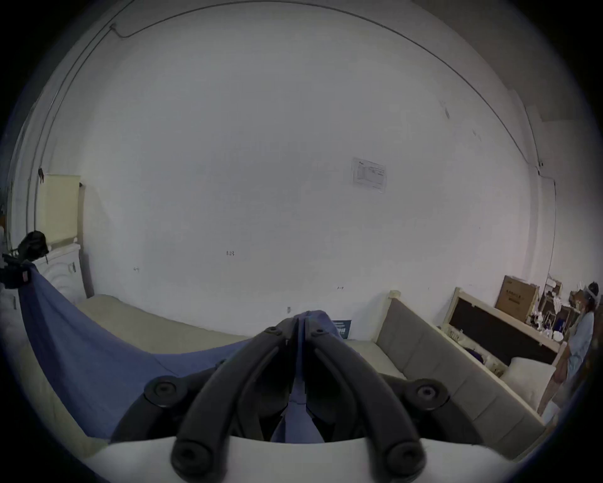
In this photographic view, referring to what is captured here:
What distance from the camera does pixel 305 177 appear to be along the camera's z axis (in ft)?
2.762

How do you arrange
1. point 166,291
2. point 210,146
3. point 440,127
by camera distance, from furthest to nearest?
point 440,127
point 166,291
point 210,146

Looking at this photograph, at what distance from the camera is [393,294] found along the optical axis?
0.945 metres

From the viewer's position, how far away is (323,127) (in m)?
0.808

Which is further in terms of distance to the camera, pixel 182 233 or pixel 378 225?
pixel 378 225

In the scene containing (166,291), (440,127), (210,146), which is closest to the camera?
(210,146)

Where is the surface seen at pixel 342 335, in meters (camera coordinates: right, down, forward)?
(0.256, 0.595, 1.015)

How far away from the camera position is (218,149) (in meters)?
0.750

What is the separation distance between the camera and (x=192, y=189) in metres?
0.762

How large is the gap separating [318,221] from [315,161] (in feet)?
1.004

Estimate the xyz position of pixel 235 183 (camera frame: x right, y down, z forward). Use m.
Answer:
(-0.319, -0.281, 0.794)

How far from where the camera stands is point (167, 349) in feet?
1.949

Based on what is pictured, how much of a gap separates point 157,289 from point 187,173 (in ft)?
2.227

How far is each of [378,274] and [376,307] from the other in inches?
8.70

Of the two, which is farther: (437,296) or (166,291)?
(437,296)

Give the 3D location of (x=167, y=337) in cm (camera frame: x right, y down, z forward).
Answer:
(-70.0, 50.0, 67.1)

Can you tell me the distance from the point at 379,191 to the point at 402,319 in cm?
70.6

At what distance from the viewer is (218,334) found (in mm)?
846

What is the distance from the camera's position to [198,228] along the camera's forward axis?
0.797 m

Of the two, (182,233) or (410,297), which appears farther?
(410,297)

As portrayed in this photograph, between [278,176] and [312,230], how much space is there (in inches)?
12.46

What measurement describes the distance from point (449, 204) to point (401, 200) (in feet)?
1.631

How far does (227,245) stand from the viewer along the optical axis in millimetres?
836
